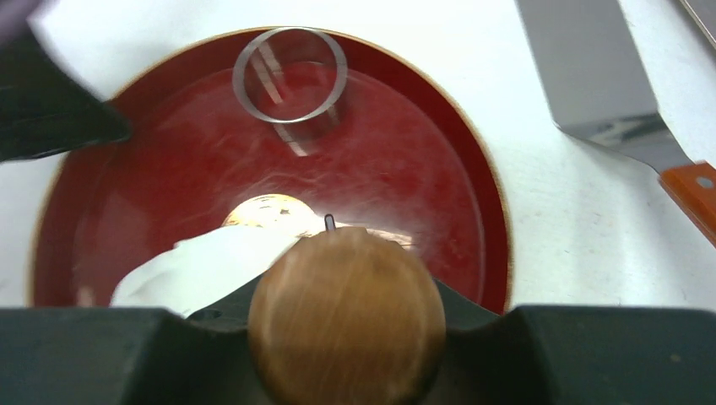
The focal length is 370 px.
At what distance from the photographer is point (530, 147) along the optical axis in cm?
24.7

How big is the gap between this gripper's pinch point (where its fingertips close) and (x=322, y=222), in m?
0.099

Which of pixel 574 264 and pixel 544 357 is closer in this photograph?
pixel 544 357

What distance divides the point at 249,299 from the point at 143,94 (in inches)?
9.62

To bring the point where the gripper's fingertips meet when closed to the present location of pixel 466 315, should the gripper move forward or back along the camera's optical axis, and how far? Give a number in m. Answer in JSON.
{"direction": "back", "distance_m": 0.075}

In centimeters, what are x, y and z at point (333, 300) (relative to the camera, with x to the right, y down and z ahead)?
(-0.4, 1.9, 7.0)

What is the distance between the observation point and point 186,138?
10.68 inches

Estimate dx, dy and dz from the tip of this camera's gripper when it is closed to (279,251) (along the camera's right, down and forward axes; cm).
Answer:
(-4.7, 1.5, 9.5)

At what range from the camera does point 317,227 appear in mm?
247

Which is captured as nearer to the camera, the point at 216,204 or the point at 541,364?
the point at 541,364

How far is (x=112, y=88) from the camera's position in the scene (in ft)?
0.923

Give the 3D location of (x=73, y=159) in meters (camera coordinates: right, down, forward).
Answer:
(-0.193, -0.029, 0.247)

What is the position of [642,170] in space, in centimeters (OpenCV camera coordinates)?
(18.9, -2.1, 23.9)

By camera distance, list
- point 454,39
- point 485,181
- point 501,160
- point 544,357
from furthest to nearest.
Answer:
point 454,39 → point 501,160 → point 485,181 → point 544,357

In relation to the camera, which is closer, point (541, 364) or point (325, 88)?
point (541, 364)

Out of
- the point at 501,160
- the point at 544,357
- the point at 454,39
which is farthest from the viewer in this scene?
the point at 454,39

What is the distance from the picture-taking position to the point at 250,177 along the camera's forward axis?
26.0 centimetres

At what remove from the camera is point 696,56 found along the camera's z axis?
9.97 inches

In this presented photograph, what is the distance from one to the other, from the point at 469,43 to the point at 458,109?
76 millimetres

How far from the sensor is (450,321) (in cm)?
7.0

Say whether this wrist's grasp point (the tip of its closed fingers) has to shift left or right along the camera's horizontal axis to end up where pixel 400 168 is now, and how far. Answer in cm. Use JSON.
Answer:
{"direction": "right", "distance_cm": 3.4}

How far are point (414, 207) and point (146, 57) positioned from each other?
0.238 m

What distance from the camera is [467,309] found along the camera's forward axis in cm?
7.9

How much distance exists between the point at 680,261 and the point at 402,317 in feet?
0.815

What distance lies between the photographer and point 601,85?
252mm

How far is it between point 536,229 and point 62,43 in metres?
0.388

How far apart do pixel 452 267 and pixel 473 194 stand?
0.161 ft
